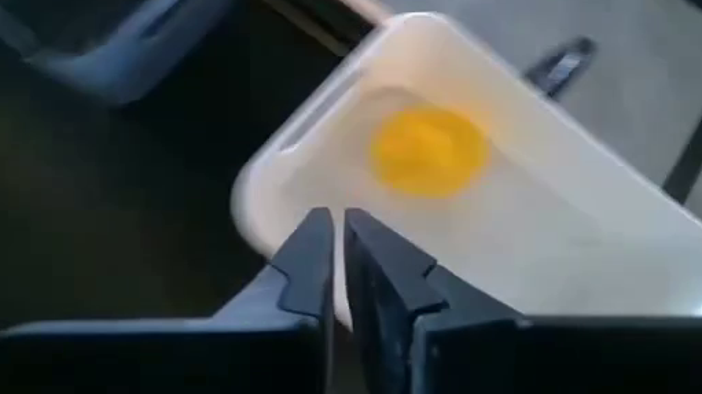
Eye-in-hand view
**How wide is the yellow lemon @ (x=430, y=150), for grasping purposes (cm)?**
I'd put it at 6.3 centimetres.

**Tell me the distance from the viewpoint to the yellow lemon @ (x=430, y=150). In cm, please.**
Somewhere near 23.0 centimetres.

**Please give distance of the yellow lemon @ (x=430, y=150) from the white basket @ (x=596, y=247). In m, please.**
It's about 0.095 metres.

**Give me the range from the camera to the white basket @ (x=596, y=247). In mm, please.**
I'd say 221 millimetres.

